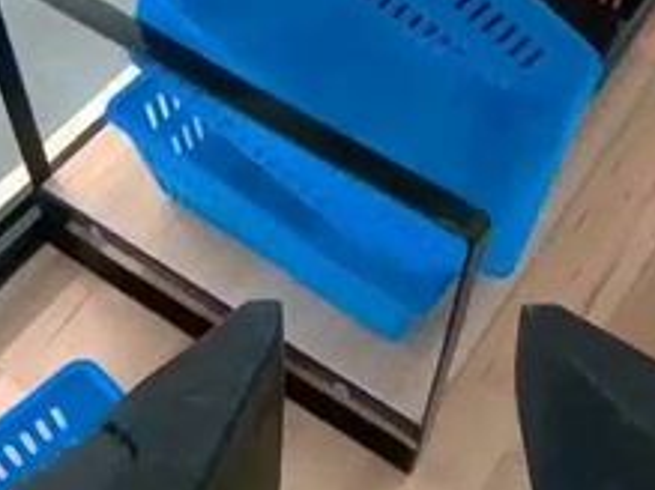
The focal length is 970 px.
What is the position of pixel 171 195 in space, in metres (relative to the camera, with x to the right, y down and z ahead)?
(-0.068, -0.022, 0.424)

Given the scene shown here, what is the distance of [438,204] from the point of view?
0.26 m

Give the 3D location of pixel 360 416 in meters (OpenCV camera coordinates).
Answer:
(0.014, 0.072, 0.415)

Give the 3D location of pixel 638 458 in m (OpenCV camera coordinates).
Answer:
(0.024, 0.016, 0.076)

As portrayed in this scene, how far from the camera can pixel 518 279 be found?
46.5 cm

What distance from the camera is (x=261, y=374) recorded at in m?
0.09

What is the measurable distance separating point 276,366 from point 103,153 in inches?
14.63

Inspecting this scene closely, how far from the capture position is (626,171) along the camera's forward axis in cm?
50.4

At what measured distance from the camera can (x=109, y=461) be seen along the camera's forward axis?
0.07 m

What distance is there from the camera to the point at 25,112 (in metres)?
0.40

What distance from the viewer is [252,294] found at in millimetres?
406

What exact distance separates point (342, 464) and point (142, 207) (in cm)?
14.1

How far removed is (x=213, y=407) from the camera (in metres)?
0.08

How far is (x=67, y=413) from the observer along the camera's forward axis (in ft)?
1.26
